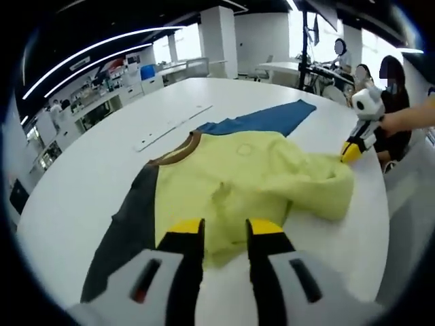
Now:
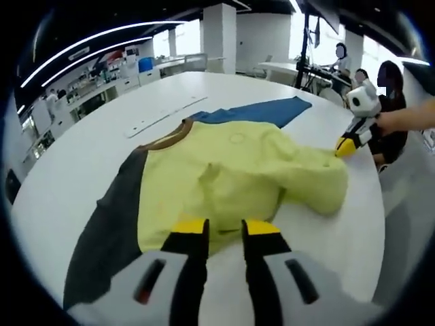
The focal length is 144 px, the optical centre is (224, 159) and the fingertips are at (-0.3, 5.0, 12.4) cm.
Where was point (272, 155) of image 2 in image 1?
[279, 167]
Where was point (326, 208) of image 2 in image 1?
[332, 215]
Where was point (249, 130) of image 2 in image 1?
[256, 140]
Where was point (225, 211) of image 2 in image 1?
[236, 224]
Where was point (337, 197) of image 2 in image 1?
[342, 206]
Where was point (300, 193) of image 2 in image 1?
[307, 203]
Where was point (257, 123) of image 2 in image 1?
[264, 132]
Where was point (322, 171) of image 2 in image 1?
[328, 182]
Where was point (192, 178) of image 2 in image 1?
[202, 193]
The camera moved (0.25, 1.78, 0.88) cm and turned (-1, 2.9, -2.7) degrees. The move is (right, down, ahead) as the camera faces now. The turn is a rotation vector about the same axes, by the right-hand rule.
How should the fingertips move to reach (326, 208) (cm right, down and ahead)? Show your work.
Match in image 1: (332, 215)
Lens distortion: too large to triangulate
Depth ≈ 14.9 cm
Right of the camera ≈ 13.8 cm
Down from the camera ≈ 6.6 cm
From the fingertips = (right, down, depth) - fingertips = (13.8, 6.6, 14.9) - (-0.3, 5.0, 12.4) = (14.1, 1.6, 2.5) cm
Is that point where the fingertips would close? no
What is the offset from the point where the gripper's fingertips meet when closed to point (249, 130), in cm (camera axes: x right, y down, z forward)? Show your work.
Match in image 1: (256, 140)
Lens distortion: small
Corrected for the turn = (256, 140) rotated by (1, -2.9, 2.7) degrees = (249, 139)
Disparity in y = 139 - 130 = 9 px, too small to triangulate
Depth ≈ 28.4 cm
Right of the camera ≈ 5.1 cm
Down from the camera ≈ -6.0 cm
From the fingertips = (right, down, depth) - fingertips = (5.1, -6.0, 28.4) - (-0.3, 5.0, 12.4) = (5.4, -11.0, 16.0) cm
Is that point where the fingertips would close? no
